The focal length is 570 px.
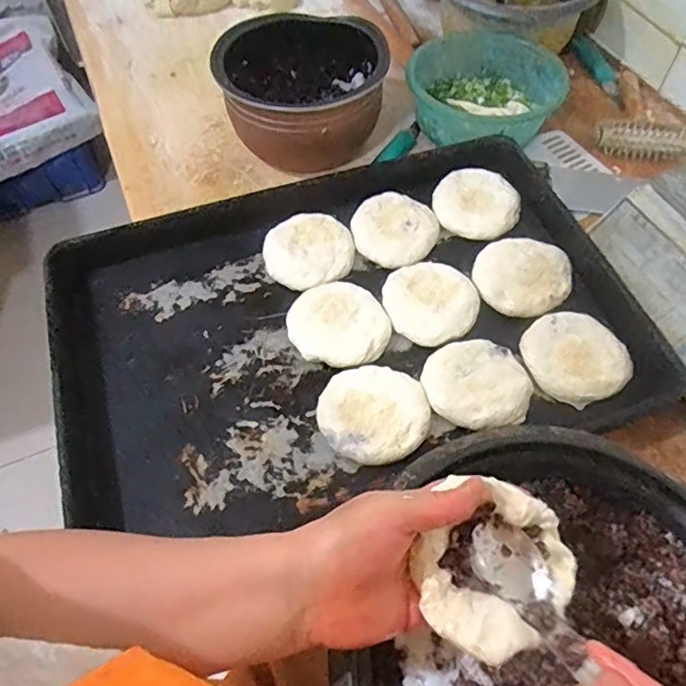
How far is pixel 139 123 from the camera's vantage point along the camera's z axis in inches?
36.46

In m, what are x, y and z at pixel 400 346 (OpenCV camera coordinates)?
(0.064, 0.004, 0.634)

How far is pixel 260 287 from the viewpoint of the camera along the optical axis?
27.10 inches

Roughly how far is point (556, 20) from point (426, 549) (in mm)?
844

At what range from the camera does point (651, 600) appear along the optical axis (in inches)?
15.60

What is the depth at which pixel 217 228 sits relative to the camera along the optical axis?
2.406ft

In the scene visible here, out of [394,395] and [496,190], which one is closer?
[394,395]

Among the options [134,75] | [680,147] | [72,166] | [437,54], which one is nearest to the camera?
[680,147]

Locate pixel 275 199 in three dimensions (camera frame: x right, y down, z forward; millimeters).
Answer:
(-85, -182, 719)

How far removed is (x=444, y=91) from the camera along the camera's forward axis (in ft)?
2.88

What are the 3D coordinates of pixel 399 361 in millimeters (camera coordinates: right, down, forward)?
(62, 20, 618)

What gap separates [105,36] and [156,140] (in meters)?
0.46

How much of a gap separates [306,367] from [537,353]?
24.8 cm

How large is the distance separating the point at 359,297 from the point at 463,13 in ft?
1.79

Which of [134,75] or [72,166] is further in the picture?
[72,166]

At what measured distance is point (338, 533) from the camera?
31.0cm

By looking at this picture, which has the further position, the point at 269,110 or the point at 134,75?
the point at 134,75

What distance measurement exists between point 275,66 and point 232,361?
481 mm

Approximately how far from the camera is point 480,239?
2.315ft

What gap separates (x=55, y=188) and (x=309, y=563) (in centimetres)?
257.9

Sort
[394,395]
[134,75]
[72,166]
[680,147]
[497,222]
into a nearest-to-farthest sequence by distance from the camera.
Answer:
[394,395] < [497,222] < [680,147] < [134,75] < [72,166]

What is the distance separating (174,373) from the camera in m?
0.63

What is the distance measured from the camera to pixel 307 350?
627 millimetres
